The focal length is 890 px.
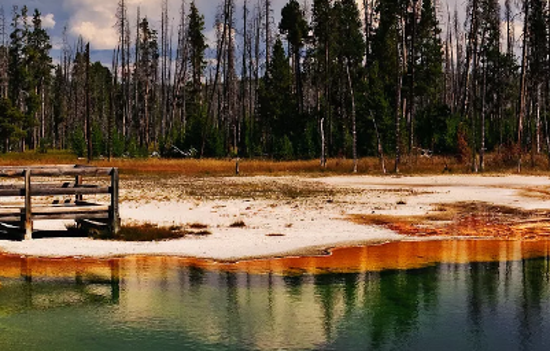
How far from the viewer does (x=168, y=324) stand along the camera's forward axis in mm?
13646

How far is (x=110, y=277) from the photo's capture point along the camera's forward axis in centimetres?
1796

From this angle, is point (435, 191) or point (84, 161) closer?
point (435, 191)

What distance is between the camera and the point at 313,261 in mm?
19768

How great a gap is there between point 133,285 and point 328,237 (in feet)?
24.9

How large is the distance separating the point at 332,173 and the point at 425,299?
40333 mm

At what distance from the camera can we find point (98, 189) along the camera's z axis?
23.1 meters

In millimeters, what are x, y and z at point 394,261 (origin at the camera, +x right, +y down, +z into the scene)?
(2716, 1951, 20102)

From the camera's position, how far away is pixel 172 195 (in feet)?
123

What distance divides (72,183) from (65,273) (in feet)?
46.2

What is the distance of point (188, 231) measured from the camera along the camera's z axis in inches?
975

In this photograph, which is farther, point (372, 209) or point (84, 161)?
point (84, 161)

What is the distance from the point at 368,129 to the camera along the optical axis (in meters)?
70.2

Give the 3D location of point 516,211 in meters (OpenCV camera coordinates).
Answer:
(8.25, 1.24, 30.13)

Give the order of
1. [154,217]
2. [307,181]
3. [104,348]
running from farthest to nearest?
1. [307,181]
2. [154,217]
3. [104,348]

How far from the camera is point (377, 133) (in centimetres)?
6272

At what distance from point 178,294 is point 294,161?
50784mm

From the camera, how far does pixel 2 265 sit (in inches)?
755

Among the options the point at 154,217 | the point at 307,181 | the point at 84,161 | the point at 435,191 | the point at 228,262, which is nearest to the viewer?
the point at 228,262

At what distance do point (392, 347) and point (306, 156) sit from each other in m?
61.0

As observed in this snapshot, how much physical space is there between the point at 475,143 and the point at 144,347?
6118 cm

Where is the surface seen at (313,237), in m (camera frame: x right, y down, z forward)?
(1.02, 1.65, 23.38)

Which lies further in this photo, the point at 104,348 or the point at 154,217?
the point at 154,217
